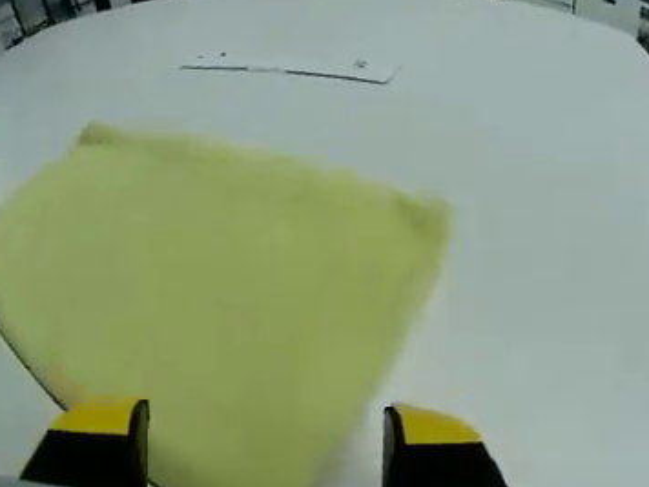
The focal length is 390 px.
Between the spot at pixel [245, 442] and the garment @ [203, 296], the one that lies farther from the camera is the garment @ [203, 296].
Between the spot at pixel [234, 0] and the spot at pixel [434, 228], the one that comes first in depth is the spot at pixel [434, 228].
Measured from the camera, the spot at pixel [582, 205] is 9.3 inches away.
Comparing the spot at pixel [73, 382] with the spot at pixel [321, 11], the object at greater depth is the spot at pixel [321, 11].
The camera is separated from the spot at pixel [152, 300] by 7.9 inches.
